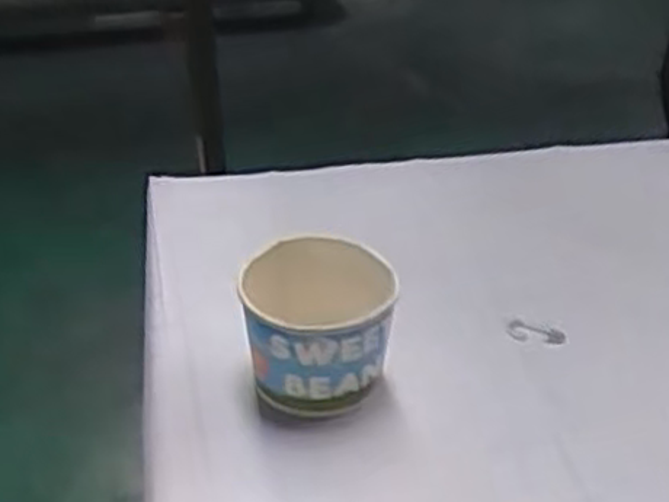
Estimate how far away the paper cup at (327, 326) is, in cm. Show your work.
Opposite edges: (317, 235), (317, 419)
True size: about 11.2 cm
Size in pixels = 419 - 235 = 184 px
Focal length: about 1010 px
Depth = focal length * true size / size in pixels = 1010 * 11.2 / 184 = 61.5 cm
